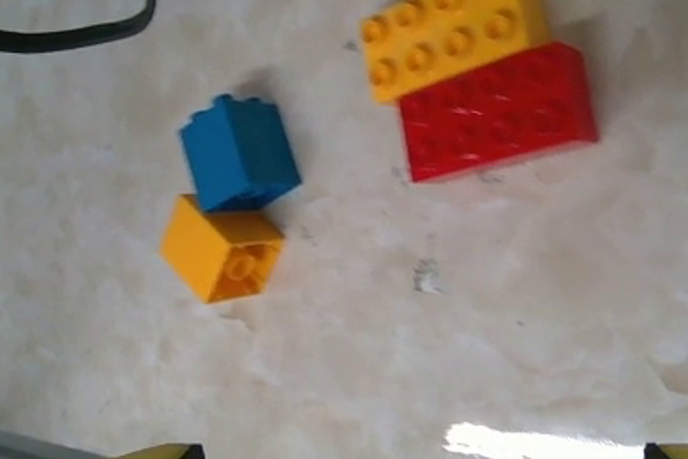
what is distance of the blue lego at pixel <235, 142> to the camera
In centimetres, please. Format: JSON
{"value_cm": 27.8}
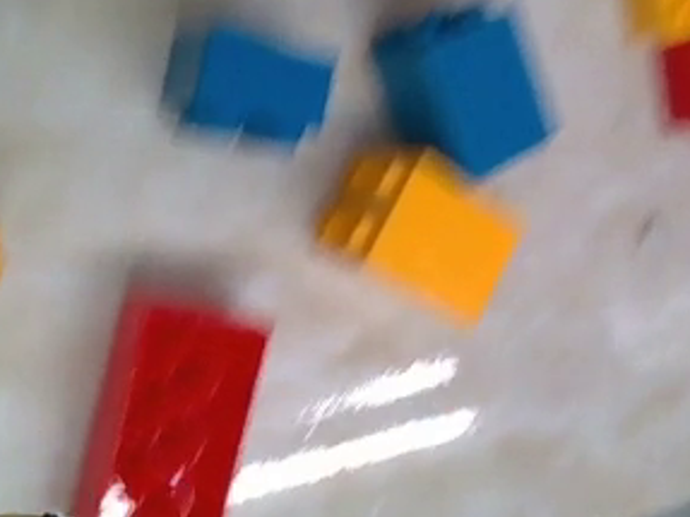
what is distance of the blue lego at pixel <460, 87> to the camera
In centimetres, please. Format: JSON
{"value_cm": 24.3}
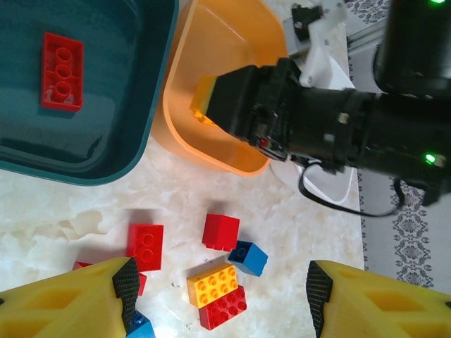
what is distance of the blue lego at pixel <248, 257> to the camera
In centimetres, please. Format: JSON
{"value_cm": 36.7}
